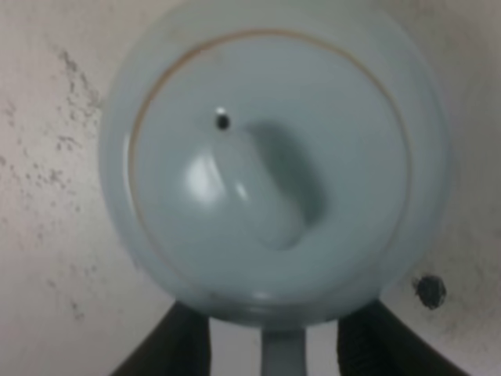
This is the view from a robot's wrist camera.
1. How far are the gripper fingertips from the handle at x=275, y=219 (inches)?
2.1 in
